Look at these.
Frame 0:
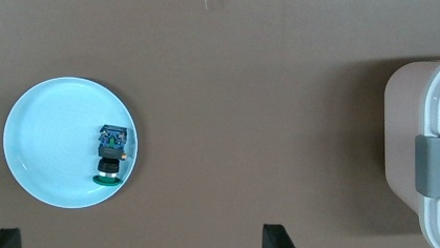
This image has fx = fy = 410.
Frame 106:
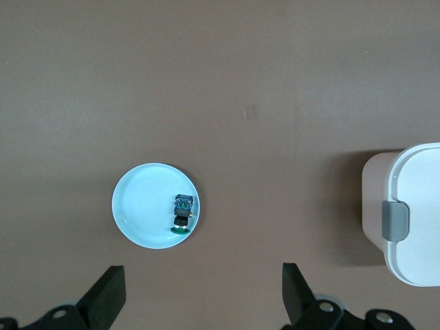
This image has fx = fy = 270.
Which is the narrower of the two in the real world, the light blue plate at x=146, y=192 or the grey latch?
The grey latch
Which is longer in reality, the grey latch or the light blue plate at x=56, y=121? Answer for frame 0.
The light blue plate
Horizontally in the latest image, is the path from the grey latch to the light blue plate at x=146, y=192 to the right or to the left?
Left
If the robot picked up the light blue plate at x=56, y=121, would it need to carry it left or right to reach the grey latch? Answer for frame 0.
Right
